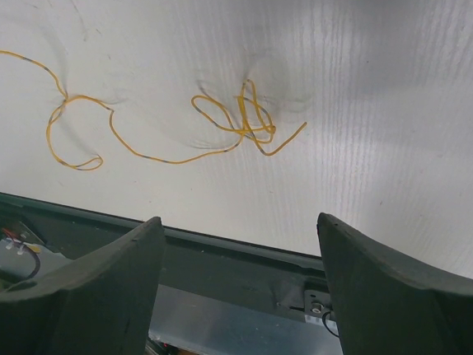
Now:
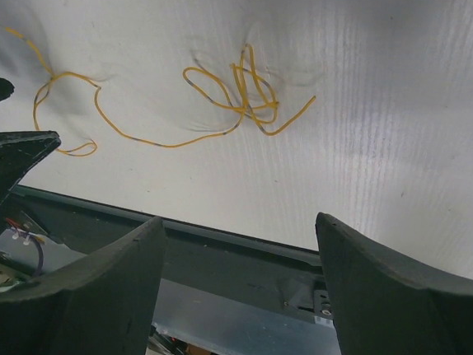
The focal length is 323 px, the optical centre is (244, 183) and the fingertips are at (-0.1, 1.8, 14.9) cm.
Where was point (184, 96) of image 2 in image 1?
[190, 119]
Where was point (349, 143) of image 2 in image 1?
[335, 160]
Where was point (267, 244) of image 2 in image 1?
[260, 248]
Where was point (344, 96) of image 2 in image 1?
[330, 121]
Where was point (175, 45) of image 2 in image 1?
[183, 76]
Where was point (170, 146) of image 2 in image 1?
[176, 162]
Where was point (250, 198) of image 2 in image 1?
[246, 207]
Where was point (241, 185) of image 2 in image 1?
[239, 196]
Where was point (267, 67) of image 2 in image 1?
[264, 96]
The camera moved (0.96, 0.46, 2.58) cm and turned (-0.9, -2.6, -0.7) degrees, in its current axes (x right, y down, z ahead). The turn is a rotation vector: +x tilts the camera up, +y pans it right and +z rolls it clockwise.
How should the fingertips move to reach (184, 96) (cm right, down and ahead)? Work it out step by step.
In image 1: (190, 119)
Lens distortion: small
Corrected for the turn = (190, 119) rotated by (0.9, 2.6, 0.7) degrees = (206, 114)
Disparity in x = 206 - 184 = 22 px
Pixels from centre = 206 - 244 = -38 px
Depth = (focal length × move right - pixels from centre × move ahead) / disparity = (323 × 0.96 - (-38) × 2.58) / 22 = (310.08 - (-98.04)) / 22 = 408.12 / 22 = 18.6 cm
Right of the camera = (x - centre x) × depth / focal length = (184 - 244) × 18.6 / 323 = -3.5 cm
Down from the camera = (y - centre y) × depth / focal length = (96 - 183) × 18.6 / 323 = -5.0 cm
Offset = (right, down, depth) - fingertips = (-3.5, -5.0, 18.6) - (-0.1, 1.8, 14.9) = (-3.4, -6.8, 3.7) cm
Would the fingertips close on that exact spot? no
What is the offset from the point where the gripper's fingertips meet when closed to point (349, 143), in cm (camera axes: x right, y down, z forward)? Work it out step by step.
In image 1: (335, 160)
Lens distortion: small
Corrected for the turn = (335, 160) rotated by (0.9, 2.6, 0.7) degrees = (351, 156)
Disparity in y = 156 - 143 = 13 px
Pixels from centre = 156 - 183 = -27 px
Depth = (focal length × move down - pixels from centre × move ahead) / disparity = (323 × 0.46 - (-27) × 2.58) / 13 = (148.58 - (-69.66)) / 13 = 218.24 / 13 = 16.8 cm
Right of the camera = (x - centre x) × depth / focal length = (349 - 244) × 16.8 / 323 = 5.5 cm
Down from the camera = (y - centre y) × depth / focal length = (143 - 183) × 16.8 / 323 = -2.1 cm
Offset = (right, down, depth) - fingertips = (5.5, -2.1, 16.8) - (-0.1, 1.8, 14.9) = (5.6, -3.9, 1.9) cm
Would the fingertips close on that exact spot? no
